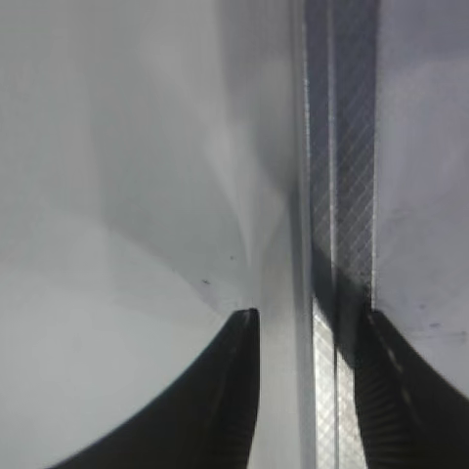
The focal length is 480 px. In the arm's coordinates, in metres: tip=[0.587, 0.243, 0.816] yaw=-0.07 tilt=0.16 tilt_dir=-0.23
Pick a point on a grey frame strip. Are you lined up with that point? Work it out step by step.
Grey frame strip: at (340, 196)
Where the gripper would land: (303, 333)
Gap right in the picture ≈ 0.008 m
Gap up in the picture ≈ 0.039 m
Picture right, in the arm's axes = (cos(yaw), sin(yaw)) = (cos(-0.07), sin(-0.07)) = (0.998, -0.070)
Picture up, in the arm's axes = (-sin(yaw), cos(yaw)) = (0.070, 0.998)
Move = gap right × picture right + gap up × picture up = 0.008 × (0.998, -0.070) + 0.039 × (0.070, 0.998) = (0.011, 0.038) m
Target = tip + move = (0.587, 0.243) + (0.011, 0.038) = (0.598, 0.281) m
Distance to move = √(0.011² + 0.038²) = 0.040 m
Lined up (within 0.02 m)? 0.040 ≥ 0.02, so no
